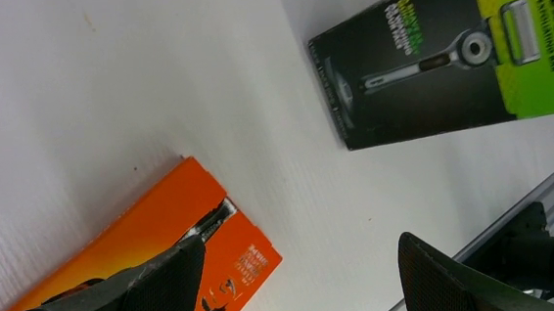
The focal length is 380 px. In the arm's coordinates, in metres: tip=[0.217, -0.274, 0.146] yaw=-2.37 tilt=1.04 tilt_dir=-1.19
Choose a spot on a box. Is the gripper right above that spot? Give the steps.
Box: pixel (492, 40)
Going straight down, the gripper lands at: (201, 230)
Gap right in the picture ≈ 0.125 m
Gap up in the picture ≈ 0.107 m
Picture right, in the arm's axes = (cos(yaw), sin(yaw)) = (cos(-2.37), sin(-2.37)) = (-0.717, -0.697)
Picture up, in the arm's axes = (-sin(yaw), cos(yaw)) = (0.697, -0.717)
Move = gap right × picture right + gap up × picture up = 0.125 × (-0.717, -0.697) + 0.107 × (0.697, -0.717) = (-0.015, -0.164) m
New position = tip + move = (0.217, -0.274) + (-0.015, -0.164) = (0.202, -0.438) m
Distance to move = √((-0.015)² + (-0.164)²) = 0.165 m
Lined up (within 0.02 m)? 0.165 ≥ 0.02, so no
